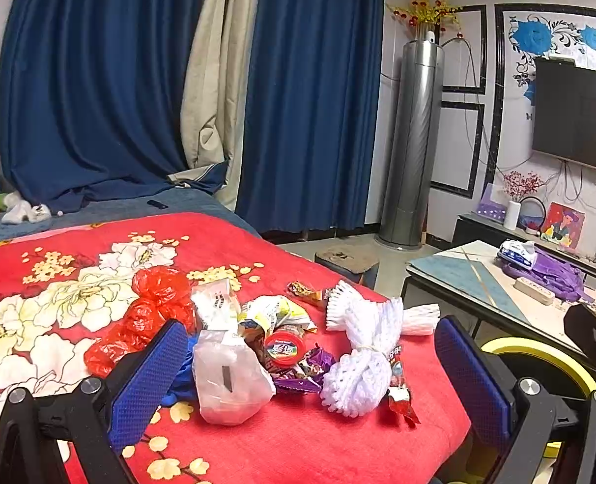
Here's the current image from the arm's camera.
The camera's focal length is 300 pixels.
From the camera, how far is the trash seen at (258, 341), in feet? Around 0.8 ft.
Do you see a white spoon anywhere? No.
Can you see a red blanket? Yes.
